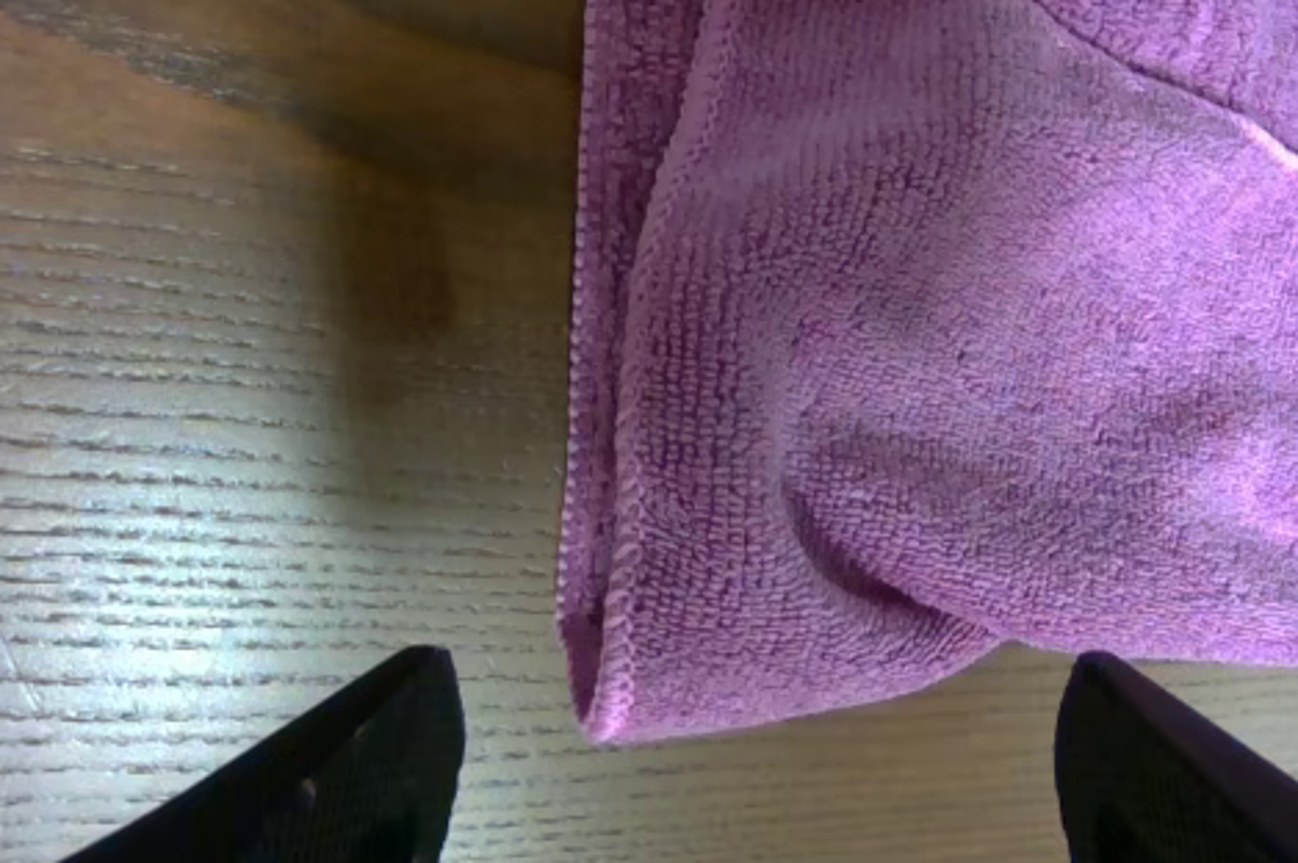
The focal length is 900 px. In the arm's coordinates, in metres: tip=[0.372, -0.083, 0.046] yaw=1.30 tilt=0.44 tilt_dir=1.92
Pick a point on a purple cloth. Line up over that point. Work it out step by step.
Purple cloth: at (1061, 374)
Spot straight below the gripper: (687, 614)
Offset right in the picture ≈ 0.071 m
Offset up in the picture ≈ 0.023 m
Picture right, in the arm's axes = (cos(yaw), sin(yaw)) = (cos(1.30), sin(1.30)) = (0.267, 0.964)
Picture up, in the arm's axes = (-sin(yaw), cos(yaw)) = (-0.964, 0.267)
Move = offset right × picture right + offset up × picture up = 0.071 × (0.267, 0.964) + 0.023 × (-0.964, 0.267) = (-0.003, 0.075) m
Goal = tip + move = (0.372, -0.083) + (-0.003, 0.075) = (0.369, -0.008) m
Length of the move = √((-0.003)² + 0.075²) = 0.075 m
Lined up to begin with (within 0.02 m)? 0.075 ≥ 0.02, so no
